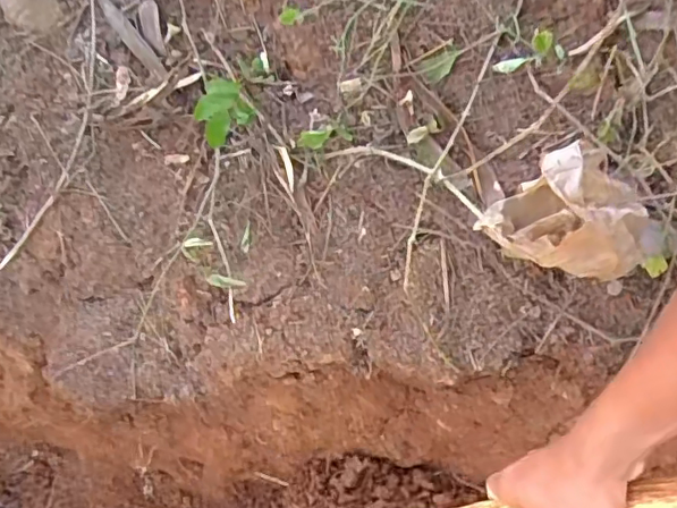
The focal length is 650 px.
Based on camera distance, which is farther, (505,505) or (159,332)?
(159,332)

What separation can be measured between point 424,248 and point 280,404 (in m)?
0.247

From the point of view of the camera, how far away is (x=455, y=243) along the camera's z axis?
2.292ft

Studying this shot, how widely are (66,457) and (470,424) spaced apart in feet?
1.895

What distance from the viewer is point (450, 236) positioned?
0.697 meters

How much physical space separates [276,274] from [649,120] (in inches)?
17.56

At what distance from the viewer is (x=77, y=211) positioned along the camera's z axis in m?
0.778

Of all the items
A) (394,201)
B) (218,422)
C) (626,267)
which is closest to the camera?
(626,267)

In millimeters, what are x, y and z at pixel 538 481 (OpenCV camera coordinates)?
(138, 157, 454)

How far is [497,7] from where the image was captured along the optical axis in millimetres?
752

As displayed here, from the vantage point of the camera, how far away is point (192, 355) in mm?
759

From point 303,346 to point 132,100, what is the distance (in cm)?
35.9

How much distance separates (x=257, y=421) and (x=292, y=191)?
0.943 ft

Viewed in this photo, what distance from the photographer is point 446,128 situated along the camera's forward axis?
732 millimetres

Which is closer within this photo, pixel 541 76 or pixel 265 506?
pixel 541 76

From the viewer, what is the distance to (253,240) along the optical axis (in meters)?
0.734

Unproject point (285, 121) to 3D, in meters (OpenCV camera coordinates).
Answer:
(-0.062, -0.153, 0.752)

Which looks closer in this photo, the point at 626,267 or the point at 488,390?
the point at 626,267

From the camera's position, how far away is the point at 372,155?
0.717 metres

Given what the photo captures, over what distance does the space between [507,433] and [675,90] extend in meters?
0.426

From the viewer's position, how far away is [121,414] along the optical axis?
0.817 meters

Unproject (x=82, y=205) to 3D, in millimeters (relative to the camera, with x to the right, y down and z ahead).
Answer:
(-312, -59, 778)

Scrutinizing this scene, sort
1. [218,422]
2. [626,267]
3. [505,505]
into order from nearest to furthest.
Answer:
[505,505] < [626,267] < [218,422]
